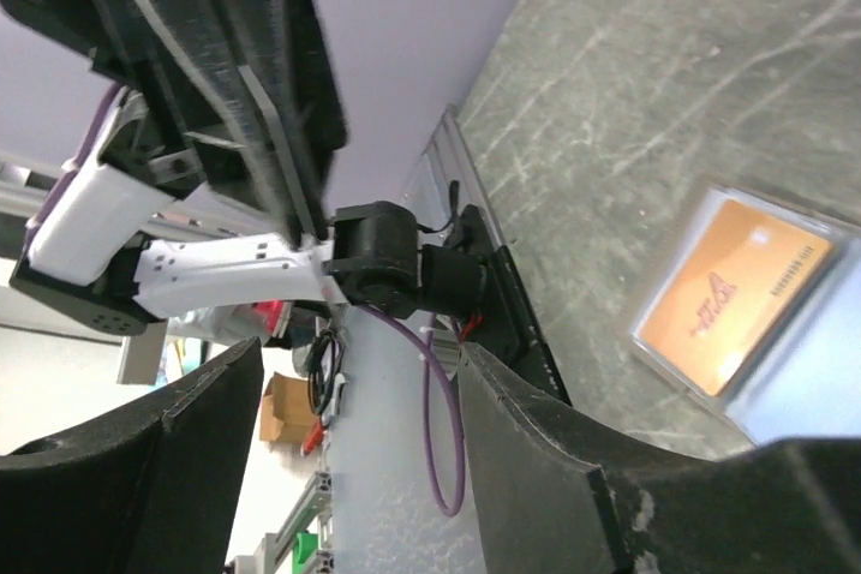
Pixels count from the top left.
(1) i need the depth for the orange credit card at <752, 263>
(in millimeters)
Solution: 244 millimeters.
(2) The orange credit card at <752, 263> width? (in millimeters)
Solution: 52 millimeters.
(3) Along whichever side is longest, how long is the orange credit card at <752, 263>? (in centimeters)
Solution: 8.4 centimeters.
